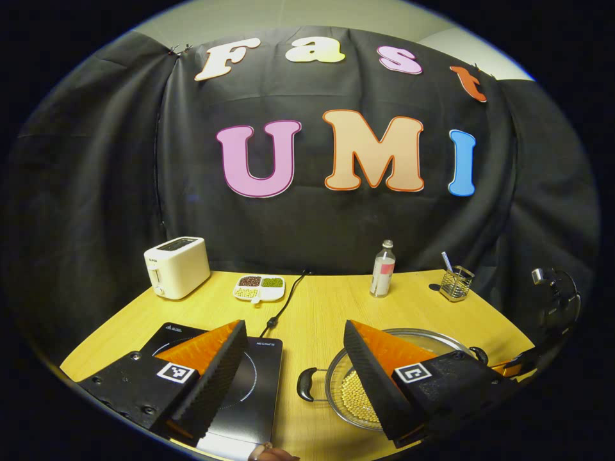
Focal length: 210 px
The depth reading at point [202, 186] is 69 cm.
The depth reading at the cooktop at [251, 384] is 21 cm.
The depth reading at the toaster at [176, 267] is 49 cm.
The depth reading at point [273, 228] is 71 cm.
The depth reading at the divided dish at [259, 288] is 57 cm.
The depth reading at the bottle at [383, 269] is 54 cm.
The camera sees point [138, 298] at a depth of 45 cm.
